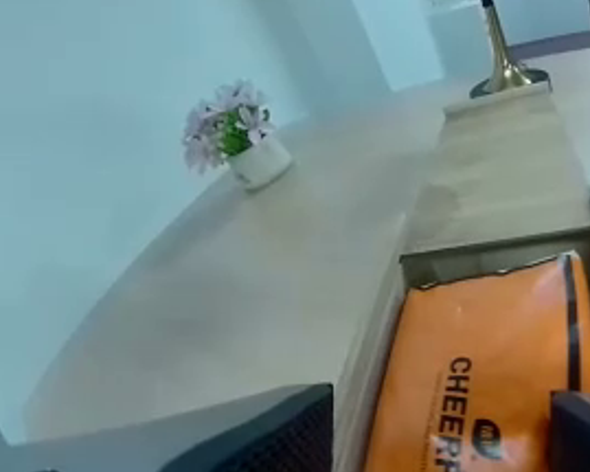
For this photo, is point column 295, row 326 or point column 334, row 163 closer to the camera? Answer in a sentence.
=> Depth-wise, of point column 295, row 326 and point column 334, row 163, the nearer is point column 295, row 326.
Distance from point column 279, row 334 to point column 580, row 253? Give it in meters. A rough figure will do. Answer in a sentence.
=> The Euclidean distance from point column 580, row 253 to point column 279, row 334 measures 0.26 metres.
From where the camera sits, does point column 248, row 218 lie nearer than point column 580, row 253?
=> no
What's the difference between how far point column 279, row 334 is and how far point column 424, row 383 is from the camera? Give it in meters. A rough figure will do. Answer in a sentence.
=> How much farther point column 279, row 334 is than point column 424, row 383 from the camera: 0.20 metres.
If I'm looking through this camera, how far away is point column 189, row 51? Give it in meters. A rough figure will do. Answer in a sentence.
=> The image puts point column 189, row 51 at a depth of 0.91 metres.
